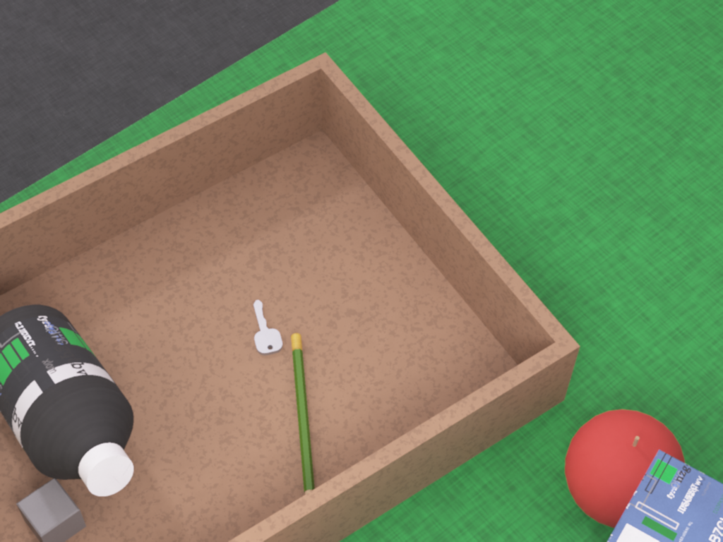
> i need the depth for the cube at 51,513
The cube at 51,513 sits about 88 centimeters away.
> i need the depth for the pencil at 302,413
95 centimeters or so.
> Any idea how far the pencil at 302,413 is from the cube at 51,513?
Just about 18 centimeters.
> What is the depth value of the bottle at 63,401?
85 centimeters or so.
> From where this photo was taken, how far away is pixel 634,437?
Estimated at 88 centimeters.
